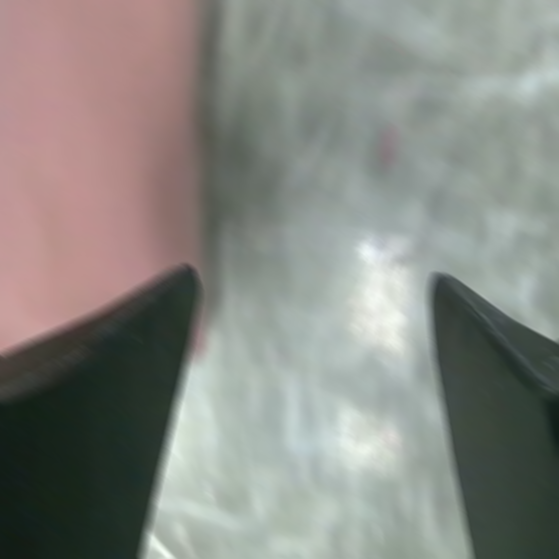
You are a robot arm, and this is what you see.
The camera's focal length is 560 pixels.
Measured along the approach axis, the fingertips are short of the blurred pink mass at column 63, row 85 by 0.124 m.
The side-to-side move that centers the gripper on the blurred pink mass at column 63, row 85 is 0.118 m to the left.
